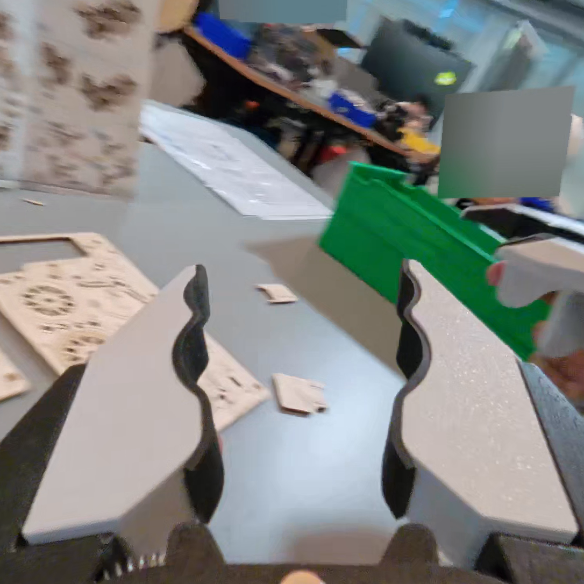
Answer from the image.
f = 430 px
Input: Depth estimate for the surface at column 223, row 109, please.
Output: Looking through the camera, the surface at column 223, row 109 is about 2694 mm away.
Input: What's the straight distance from the surface at column 257, row 203 over to the surface at column 66, row 440?
Output: The estimated distance from the surface at column 66, row 440 to the surface at column 257, row 203 is 474 mm.
Input: What's the as-the-crow-flies distance from the surface at column 207, row 330 to the surface at column 424, row 148?
Output: The actual distance between the surface at column 207, row 330 and the surface at column 424, row 148 is close to 4257 mm.
